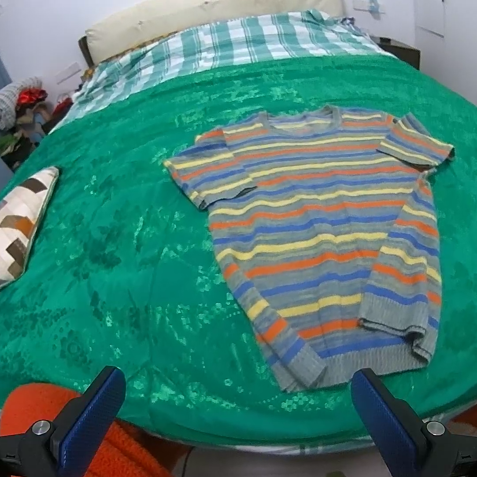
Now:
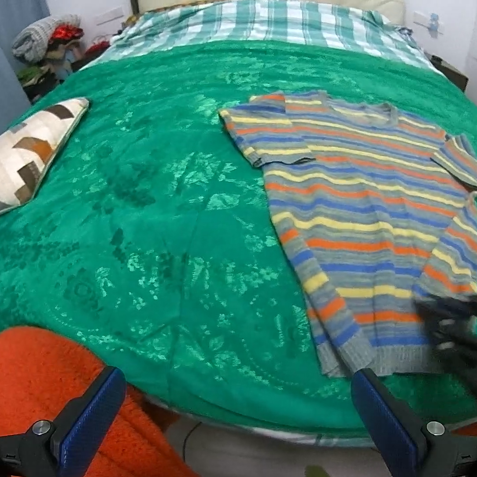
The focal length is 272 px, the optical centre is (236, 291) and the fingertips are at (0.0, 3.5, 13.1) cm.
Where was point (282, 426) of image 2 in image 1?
[257, 441]
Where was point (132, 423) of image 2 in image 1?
[123, 450]
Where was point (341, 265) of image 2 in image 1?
[284, 287]
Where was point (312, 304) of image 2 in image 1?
[257, 330]
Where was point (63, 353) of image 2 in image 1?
[63, 400]
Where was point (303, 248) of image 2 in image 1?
[243, 280]
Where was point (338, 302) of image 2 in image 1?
[279, 324]
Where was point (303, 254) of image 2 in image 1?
[243, 286]
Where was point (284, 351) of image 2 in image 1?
[243, 375]
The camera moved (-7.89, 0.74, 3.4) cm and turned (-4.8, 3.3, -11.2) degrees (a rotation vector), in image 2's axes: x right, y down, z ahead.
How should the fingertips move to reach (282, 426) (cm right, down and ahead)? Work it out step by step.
In image 1: (257, 441)
Lens distortion: too large to triangulate
Estimated depth ≈ 27.7 cm
Right of the camera ≈ 5.1 cm
Down from the camera ≈ 15.2 cm
Offset = (right, down, depth) - fingertips = (5.1, 15.2, 27.7) - (0.0, 3.5, 13.1) = (5.1, 11.7, 14.6) cm
Would closing now pinch that exact spot? no
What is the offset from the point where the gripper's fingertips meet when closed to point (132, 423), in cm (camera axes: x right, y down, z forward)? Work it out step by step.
In image 1: (123, 450)
Lens distortion: too large to triangulate
Estimated depth ≈ 23.6 cm
Right of the camera ≈ -10.4 cm
Down from the camera ≈ 13.3 cm
Offset = (right, down, depth) - fingertips = (-10.4, 13.3, 23.6) - (0.0, 3.5, 13.1) = (-10.4, 9.8, 10.5) cm
Would closing now pinch that exact spot? no
